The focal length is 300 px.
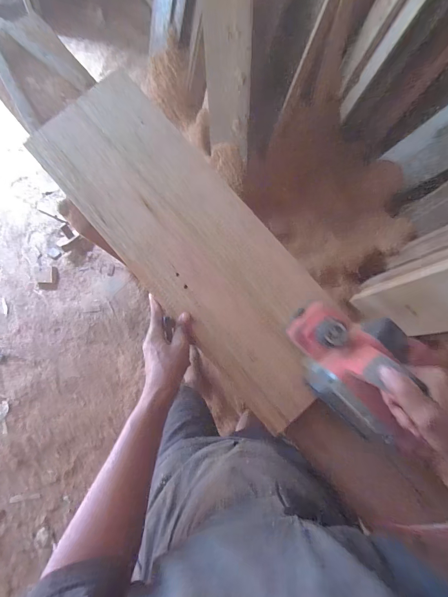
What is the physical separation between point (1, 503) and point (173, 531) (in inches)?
46.93

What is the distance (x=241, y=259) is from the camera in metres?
0.506

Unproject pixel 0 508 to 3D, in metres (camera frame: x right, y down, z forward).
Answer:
(-0.851, 0.801, 1.159)

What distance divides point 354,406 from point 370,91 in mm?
859

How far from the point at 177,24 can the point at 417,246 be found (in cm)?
95.6

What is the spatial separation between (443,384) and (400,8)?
2.521 feet

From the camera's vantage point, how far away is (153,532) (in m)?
0.435

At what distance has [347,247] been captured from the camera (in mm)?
1074

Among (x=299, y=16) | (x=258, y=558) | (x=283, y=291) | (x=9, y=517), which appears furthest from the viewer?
(x=9, y=517)

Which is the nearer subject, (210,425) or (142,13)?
(210,425)

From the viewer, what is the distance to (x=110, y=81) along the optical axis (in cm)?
52.6

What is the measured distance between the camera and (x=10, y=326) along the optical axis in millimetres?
1220

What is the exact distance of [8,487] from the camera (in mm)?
1171

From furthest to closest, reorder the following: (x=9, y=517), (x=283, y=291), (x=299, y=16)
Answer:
(x=9, y=517), (x=299, y=16), (x=283, y=291)

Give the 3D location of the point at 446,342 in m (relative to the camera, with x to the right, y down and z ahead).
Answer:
(0.800, 0.159, 1.096)

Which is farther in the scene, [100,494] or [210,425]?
[210,425]

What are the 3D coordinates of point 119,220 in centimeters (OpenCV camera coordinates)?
(-17.7, -13.2, 51.3)

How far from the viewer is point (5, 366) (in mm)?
1205

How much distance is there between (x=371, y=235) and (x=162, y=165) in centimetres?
80.0

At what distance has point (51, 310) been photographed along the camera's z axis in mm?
1234

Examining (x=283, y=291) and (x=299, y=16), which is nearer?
(x=283, y=291)

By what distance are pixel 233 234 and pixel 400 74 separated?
699mm

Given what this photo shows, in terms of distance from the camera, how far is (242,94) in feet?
2.739
